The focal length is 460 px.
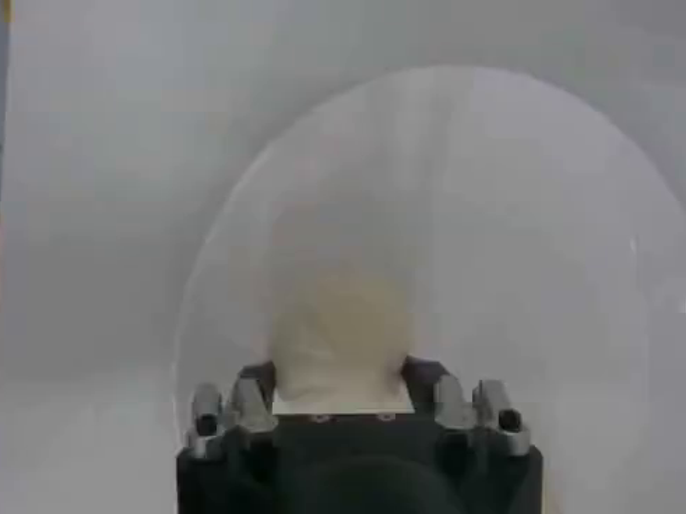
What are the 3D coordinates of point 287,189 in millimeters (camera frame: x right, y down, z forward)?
(-28, -34, 227)

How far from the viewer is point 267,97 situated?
0.785 feet

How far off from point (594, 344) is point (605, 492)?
8.9cm

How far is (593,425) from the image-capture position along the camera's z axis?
27.7 cm

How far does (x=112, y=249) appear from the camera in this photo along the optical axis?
216mm

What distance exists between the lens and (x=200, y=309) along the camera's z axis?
0.700 ft

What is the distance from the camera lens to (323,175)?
234mm

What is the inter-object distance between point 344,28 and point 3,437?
268 mm

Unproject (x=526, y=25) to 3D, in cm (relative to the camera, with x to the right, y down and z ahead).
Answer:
(11.0, -13.9, 28.0)

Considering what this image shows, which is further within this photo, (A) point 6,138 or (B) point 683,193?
(B) point 683,193

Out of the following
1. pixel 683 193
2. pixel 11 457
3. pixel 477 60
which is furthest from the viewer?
pixel 683 193

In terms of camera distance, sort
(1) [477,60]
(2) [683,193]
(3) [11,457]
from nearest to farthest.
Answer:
1. (3) [11,457]
2. (1) [477,60]
3. (2) [683,193]

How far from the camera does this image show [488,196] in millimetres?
263

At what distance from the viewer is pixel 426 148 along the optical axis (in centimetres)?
25.0

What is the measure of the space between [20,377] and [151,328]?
0.207ft

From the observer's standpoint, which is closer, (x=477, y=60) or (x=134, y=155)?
(x=134, y=155)

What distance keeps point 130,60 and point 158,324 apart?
13.3 centimetres

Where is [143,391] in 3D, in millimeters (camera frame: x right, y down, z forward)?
(-98, 66, 217)

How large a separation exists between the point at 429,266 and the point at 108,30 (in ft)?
0.67

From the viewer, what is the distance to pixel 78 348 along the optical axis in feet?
0.69

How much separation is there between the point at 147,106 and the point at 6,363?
0.14m

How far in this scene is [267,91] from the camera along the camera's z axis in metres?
0.24

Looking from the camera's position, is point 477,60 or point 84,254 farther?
point 477,60
